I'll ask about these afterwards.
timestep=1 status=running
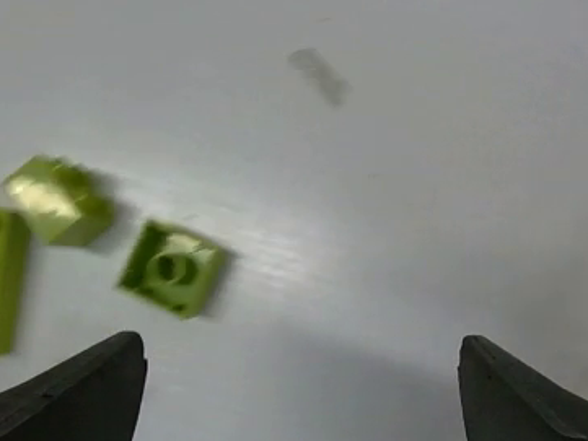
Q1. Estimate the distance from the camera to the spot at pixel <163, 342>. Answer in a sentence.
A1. The camera is 275 millimeters from the spot at pixel <163, 342>.

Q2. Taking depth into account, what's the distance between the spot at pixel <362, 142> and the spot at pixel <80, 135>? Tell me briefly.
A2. Roughly 124 millimeters in a straight line.

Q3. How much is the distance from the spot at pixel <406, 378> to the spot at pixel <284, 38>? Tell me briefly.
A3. 154 millimeters

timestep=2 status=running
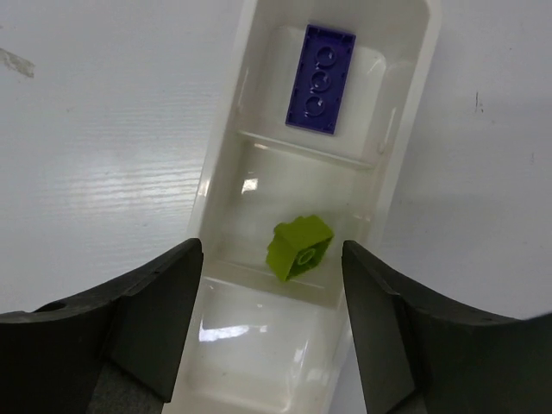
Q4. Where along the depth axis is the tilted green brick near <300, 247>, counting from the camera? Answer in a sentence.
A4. I'd say 183 millimeters.

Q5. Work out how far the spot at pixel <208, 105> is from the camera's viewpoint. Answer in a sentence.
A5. It's roughly 230 millimeters from the lens.

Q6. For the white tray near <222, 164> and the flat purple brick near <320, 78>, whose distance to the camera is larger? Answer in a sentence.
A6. The flat purple brick is deeper.

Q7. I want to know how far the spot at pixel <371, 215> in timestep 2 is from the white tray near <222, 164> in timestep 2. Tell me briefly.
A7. About 84 millimeters, straight-line.

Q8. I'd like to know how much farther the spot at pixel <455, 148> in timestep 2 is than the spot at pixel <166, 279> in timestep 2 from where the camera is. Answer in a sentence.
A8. That's about 124 millimeters.

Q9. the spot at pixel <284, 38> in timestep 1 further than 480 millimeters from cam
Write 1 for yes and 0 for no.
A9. 0

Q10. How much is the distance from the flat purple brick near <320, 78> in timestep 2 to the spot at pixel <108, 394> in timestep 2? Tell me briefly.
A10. Somewhere around 198 millimeters.

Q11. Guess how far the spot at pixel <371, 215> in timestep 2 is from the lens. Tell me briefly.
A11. Somewhere near 178 millimeters.

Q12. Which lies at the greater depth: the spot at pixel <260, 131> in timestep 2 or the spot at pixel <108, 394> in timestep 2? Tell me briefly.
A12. The spot at pixel <260, 131> in timestep 2, by depth.

